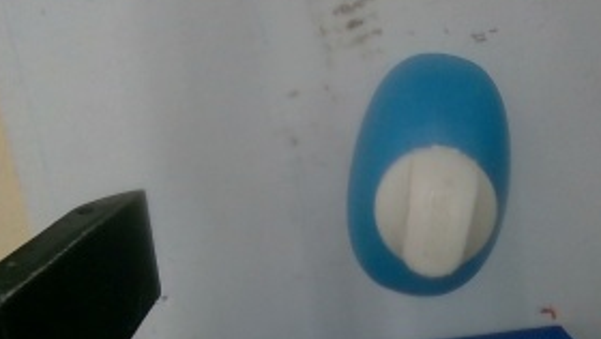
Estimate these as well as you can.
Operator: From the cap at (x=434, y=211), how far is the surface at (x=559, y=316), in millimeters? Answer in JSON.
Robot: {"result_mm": 243}
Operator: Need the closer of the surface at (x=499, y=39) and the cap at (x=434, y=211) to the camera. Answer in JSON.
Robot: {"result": "cap at (x=434, y=211)"}
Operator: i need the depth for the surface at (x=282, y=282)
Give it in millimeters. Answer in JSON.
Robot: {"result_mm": 327}
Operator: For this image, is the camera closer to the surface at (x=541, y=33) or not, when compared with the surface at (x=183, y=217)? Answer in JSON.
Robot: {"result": true}
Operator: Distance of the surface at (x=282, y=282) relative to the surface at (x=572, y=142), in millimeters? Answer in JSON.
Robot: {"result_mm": 214}
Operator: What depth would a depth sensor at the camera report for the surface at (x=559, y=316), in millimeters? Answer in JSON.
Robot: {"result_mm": 294}
